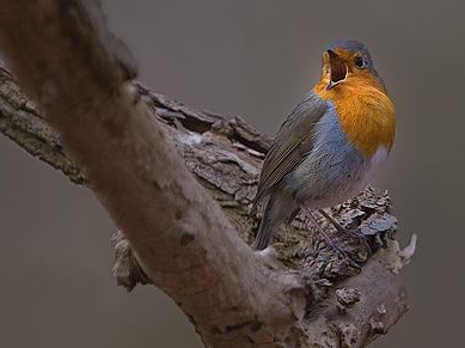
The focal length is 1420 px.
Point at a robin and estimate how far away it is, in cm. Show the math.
Pixel: (328, 144)
Endpoints: (261, 249), (373, 60)
Size in pixels = √((373 − 261)² + (249 − 60)²) = 220 px
Physical size ≈ 13.2 cm
Distance from the camera = focal length × physical size ÷ size in pixels = 1420 × 13.2 ÷ 220 = 85.2 cm
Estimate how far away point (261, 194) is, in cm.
84.3
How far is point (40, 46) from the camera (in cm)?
53.4
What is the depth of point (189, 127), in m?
0.880
